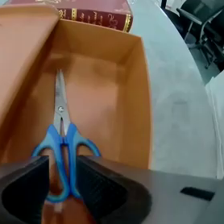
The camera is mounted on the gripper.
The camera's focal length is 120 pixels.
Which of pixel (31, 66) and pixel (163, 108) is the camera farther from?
pixel (163, 108)

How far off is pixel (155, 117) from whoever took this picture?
approximately 0.182 m

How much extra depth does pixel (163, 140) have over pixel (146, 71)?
approximately 0.044 m

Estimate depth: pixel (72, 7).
approximately 0.163 m

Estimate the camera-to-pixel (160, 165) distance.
approximately 0.159 m

